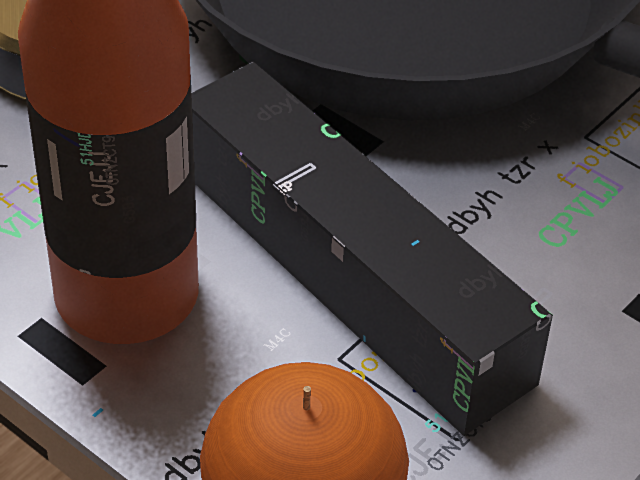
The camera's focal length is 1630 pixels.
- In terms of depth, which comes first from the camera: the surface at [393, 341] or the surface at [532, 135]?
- I'd say the surface at [393, 341].
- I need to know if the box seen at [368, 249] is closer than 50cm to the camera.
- no
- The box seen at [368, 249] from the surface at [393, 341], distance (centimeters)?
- 3.8cm
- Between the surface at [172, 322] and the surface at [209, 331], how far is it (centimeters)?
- That's roughly 1.6cm.
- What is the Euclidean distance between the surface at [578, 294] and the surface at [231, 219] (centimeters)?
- About 15.2cm.
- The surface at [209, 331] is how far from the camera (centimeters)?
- 66.3cm.
